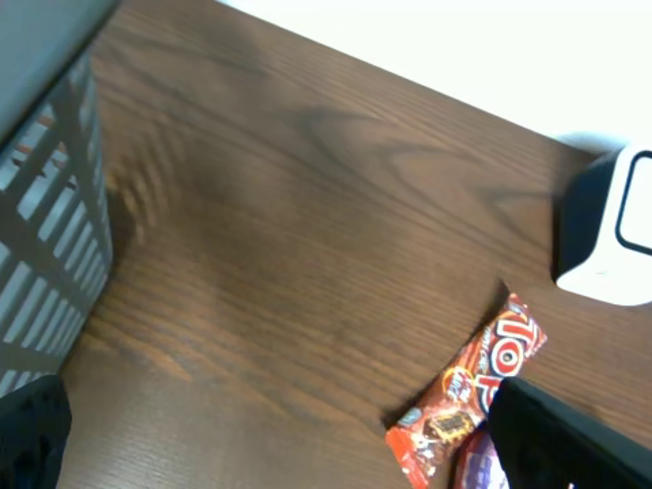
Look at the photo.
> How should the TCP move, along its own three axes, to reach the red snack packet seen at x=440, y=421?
right by 12.0 cm; down by 18.8 cm; forward by 16.4 cm
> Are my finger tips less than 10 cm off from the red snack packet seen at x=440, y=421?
no
